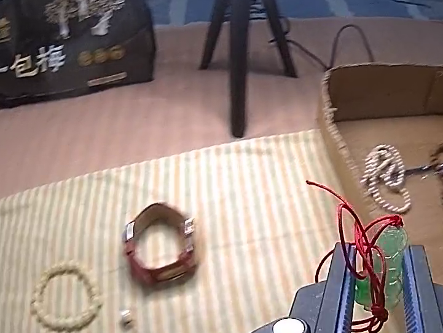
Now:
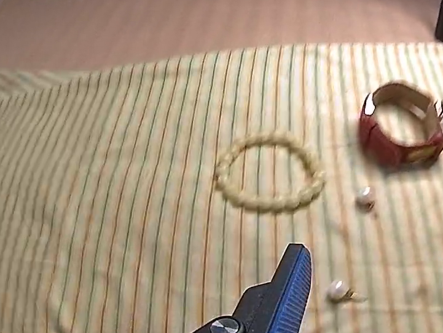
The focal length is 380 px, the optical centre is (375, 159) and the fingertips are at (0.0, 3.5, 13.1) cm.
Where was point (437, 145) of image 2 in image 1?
[185, 263]
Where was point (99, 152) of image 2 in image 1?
out of view
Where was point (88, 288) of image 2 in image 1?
out of view
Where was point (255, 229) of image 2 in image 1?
out of view
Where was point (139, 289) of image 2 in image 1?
out of view
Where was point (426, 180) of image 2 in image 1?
[179, 296]
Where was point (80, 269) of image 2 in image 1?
out of view
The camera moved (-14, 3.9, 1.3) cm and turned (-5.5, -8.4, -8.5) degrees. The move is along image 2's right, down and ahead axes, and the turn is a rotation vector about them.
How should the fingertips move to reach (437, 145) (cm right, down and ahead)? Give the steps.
In image 1: (185, 263)
Lens distortion: too large to triangulate
Depth by eye ~ 23.3 cm
Right of the camera = (x - centre x) * depth / focal length = (437 - 375) * 23.3 / 380 = 3.8 cm
Down from the camera = (y - centre y) * depth / focal length = (145 - 159) * 23.3 / 380 = -0.9 cm
From the fingertips = (right, down, depth) - fingertips = (3.8, -0.9, 23.3) - (0.0, 3.5, 13.1) = (3.8, -4.4, 10.2) cm
Would closing now pinch that exact spot? no
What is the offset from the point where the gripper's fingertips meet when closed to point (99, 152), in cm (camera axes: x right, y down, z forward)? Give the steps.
In image 1: out of view, so can't triangulate
Depth by eye ~ 19.0 cm
Right of the camera ~ -17.2 cm
Down from the camera ~ -0.4 cm
From the fingertips = (right, down, depth) - fingertips = (-17.2, -0.4, 19.0) - (0.0, 3.5, 13.1) = (-17.2, -3.9, 5.9) cm
Would closing now pinch that exact spot? no
